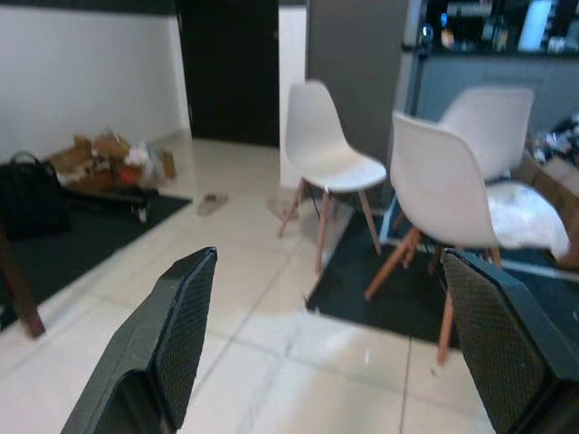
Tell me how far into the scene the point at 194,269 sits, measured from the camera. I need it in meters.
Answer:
0.092 meters.
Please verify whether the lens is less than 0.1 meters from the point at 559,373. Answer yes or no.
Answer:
Yes.
